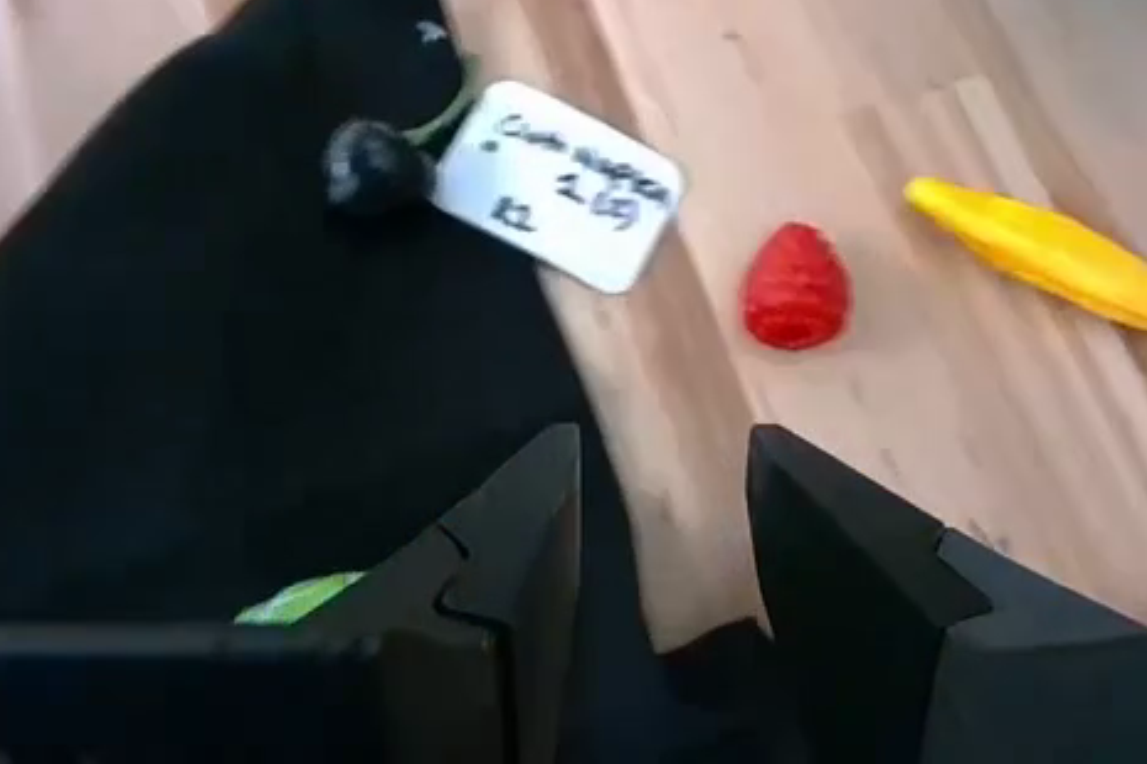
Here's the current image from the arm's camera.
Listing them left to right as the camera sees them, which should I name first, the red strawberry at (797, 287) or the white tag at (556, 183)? The white tag.
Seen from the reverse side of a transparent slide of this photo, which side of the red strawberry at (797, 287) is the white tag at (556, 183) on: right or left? Right.
